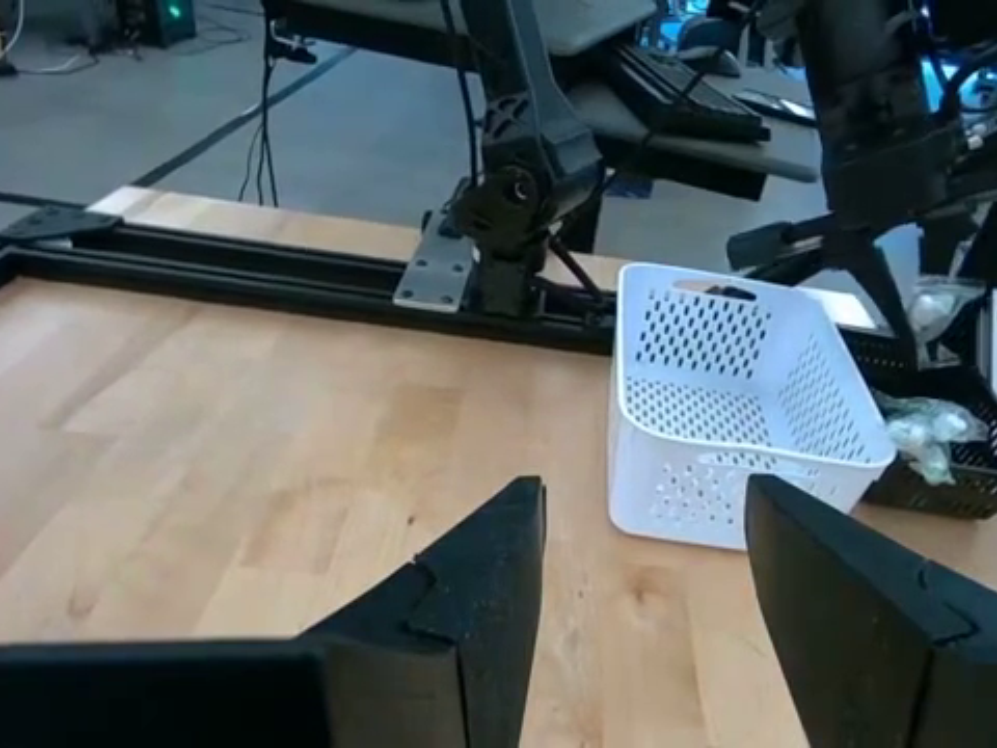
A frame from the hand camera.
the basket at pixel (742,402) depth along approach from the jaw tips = 375 millimetres.
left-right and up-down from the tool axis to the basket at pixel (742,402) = Right 112 millimetres, down 133 millimetres.
